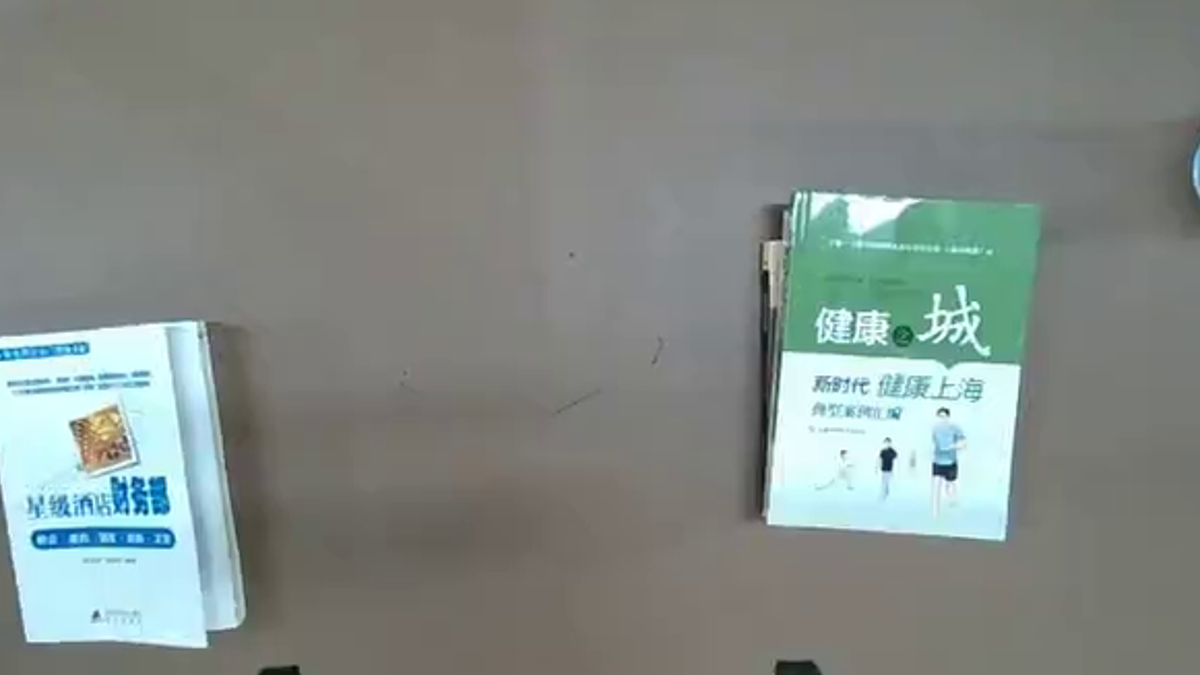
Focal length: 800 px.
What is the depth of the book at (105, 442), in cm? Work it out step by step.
True size: about 23.5 cm
Edge pixels: (90, 330), (133, 641)
Apparent size = sqrt((133 - 90)^2 + (641 - 330)^2) = 314 px
Distance from the camera = focal length * true size / apparent size = 800 * 23.5 / 314 = 59.9 cm
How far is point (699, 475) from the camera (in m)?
0.619
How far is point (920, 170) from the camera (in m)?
0.592
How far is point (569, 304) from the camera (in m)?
0.606
